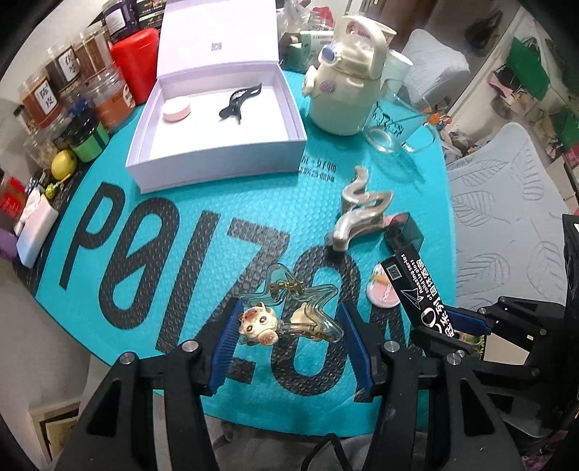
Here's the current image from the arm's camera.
<question>What is the true 3D distance from the open white box at x=217, y=120 to the spot at x=384, y=258, in centimeters? Digits only.</question>
<answer>32.4</answer>
<question>For this image, is the camera closer to the pink round case at x=176, y=109 or not, when compared with the cream bottle at x=344, y=80? (yes/no)</question>
<answer>no</answer>
<question>Find which of the spot at x=166, y=302 and the small ceramic animal charm at x=257, y=324 lies farther from the camera.</question>
<answer>spot at x=166, y=302</answer>
